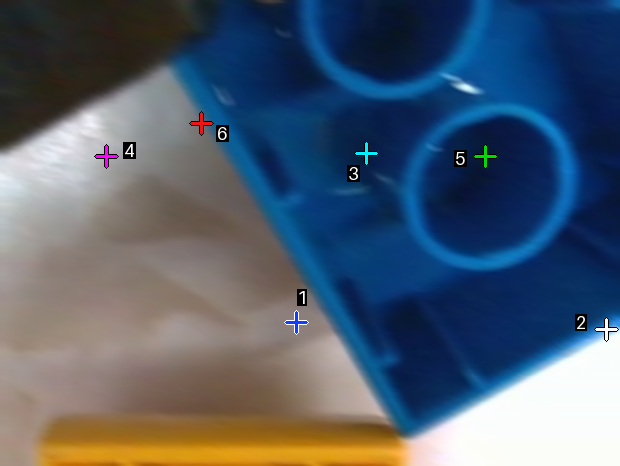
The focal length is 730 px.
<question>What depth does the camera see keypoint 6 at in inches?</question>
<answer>approximately 3.0 inches</answer>
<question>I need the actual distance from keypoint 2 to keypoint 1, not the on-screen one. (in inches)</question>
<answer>approximately 1.3 inches</answer>
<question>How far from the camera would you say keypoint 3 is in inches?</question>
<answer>approximately 2.7 inches</answer>
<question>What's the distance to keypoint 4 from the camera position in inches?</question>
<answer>approximately 3.0 inches</answer>
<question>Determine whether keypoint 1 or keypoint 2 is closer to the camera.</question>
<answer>keypoint 2</answer>
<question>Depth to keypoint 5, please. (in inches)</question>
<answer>approximately 2.7 inches</answer>
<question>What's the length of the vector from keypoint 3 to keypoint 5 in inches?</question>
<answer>approximately 0.4 inches</answer>
